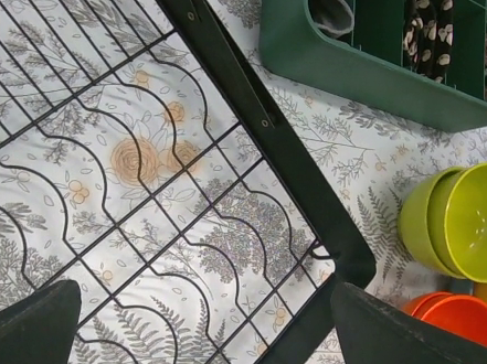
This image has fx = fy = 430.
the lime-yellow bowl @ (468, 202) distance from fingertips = 0.42 m.
